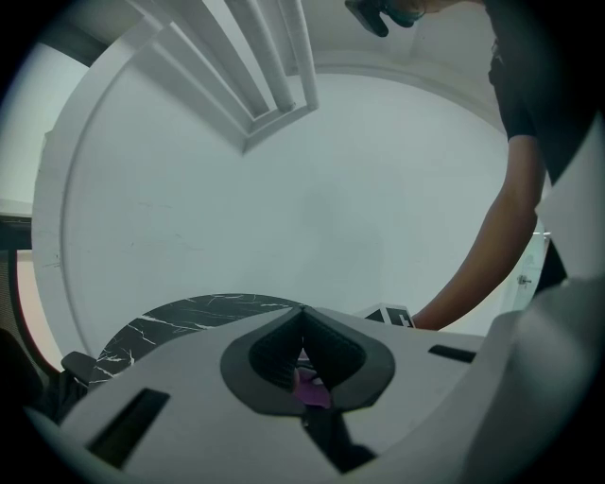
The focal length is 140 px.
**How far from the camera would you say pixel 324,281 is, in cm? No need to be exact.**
About 81cm.

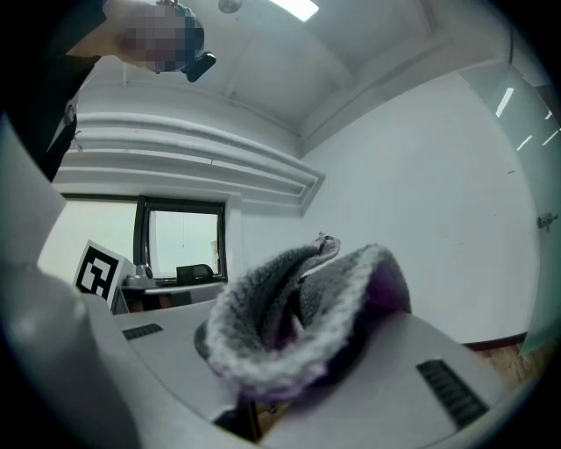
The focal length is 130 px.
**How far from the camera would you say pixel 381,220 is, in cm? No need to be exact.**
About 103cm.

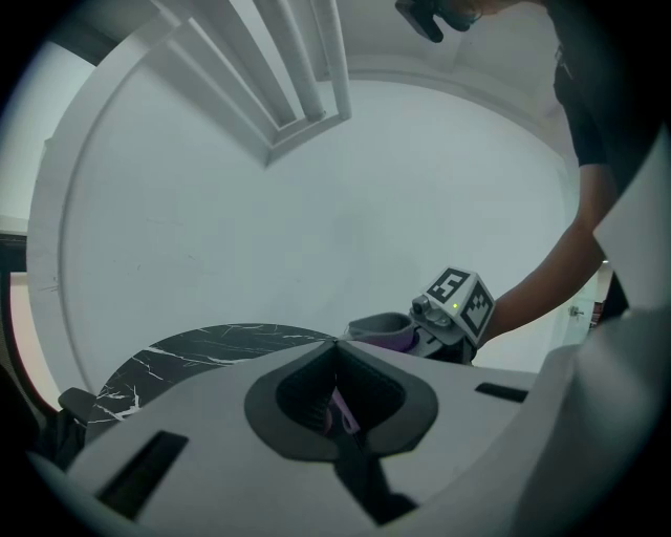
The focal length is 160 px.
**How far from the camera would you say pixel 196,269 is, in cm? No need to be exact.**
About 60cm.

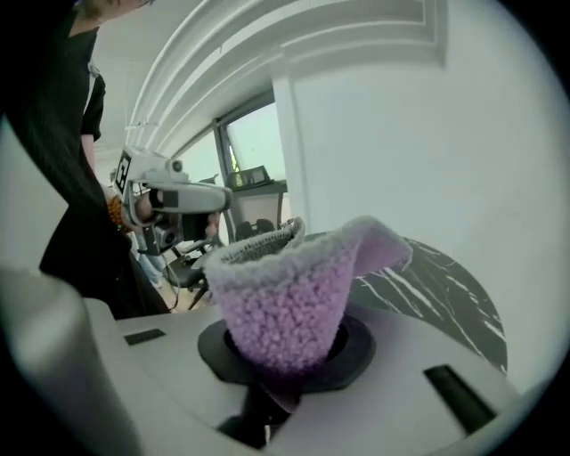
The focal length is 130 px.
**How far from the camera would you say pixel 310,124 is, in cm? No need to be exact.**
About 64cm.

